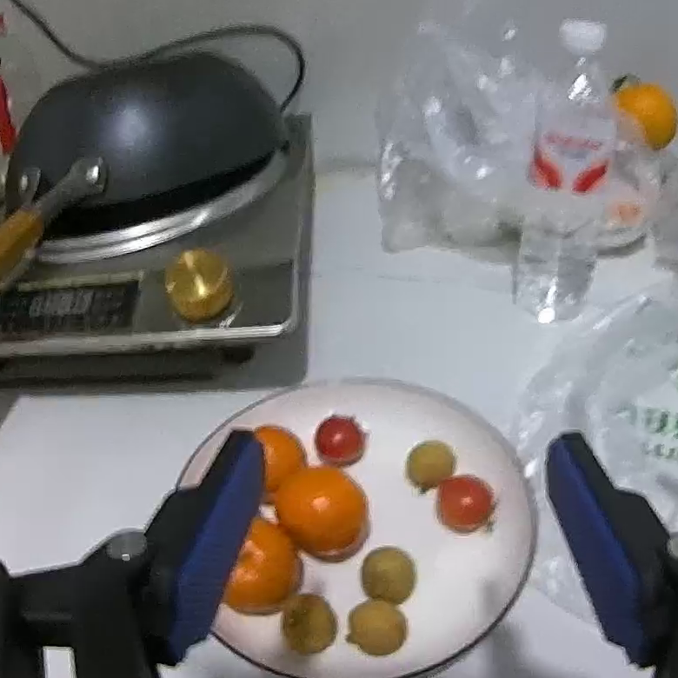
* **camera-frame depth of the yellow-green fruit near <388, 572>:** 21.0 cm
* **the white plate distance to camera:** 22.4 cm
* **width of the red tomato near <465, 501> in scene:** 2.8 cm
